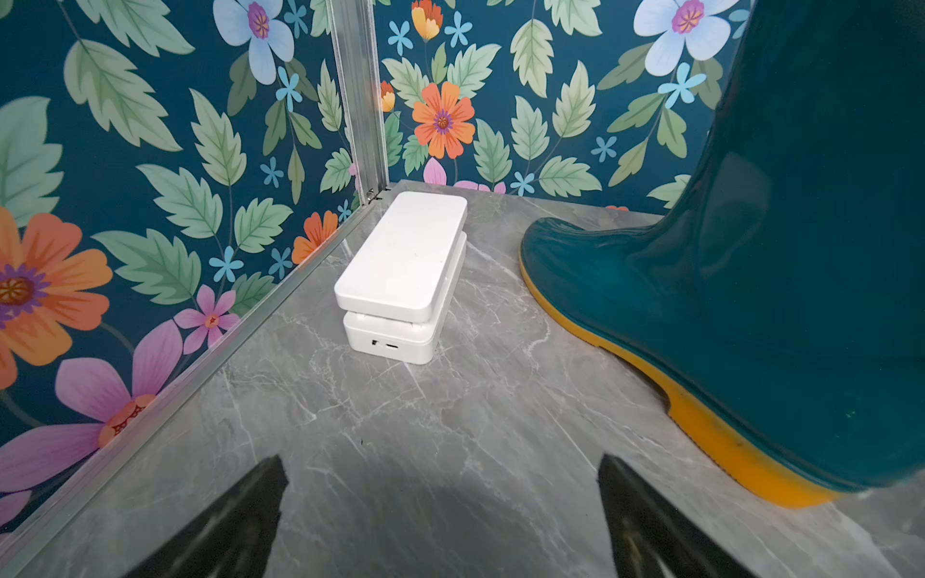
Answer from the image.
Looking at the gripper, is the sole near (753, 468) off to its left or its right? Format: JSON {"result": "right"}
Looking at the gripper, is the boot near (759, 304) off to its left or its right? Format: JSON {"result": "right"}
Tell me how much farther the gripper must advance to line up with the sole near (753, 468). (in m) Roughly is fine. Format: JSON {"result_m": 0.05}
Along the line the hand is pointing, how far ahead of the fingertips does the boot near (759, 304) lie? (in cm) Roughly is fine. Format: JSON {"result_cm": 7}
